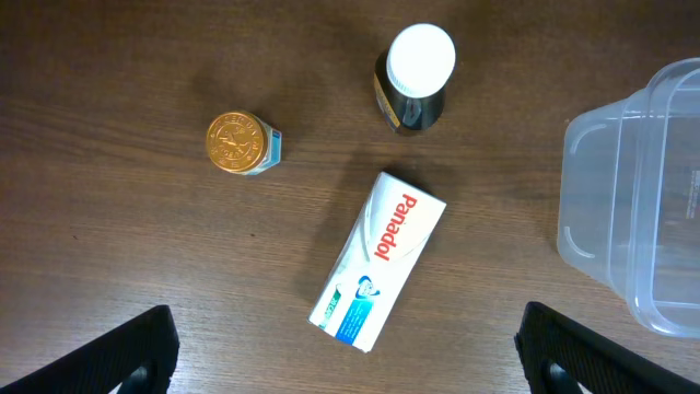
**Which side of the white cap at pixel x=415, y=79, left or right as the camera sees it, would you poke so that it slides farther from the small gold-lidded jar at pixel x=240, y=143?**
left

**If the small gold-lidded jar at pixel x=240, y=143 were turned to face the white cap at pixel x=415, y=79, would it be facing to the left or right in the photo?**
right

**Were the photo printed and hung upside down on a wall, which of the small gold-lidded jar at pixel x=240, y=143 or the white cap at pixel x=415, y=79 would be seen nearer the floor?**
the white cap

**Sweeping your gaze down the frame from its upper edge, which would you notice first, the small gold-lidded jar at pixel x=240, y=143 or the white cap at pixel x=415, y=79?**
the white cap

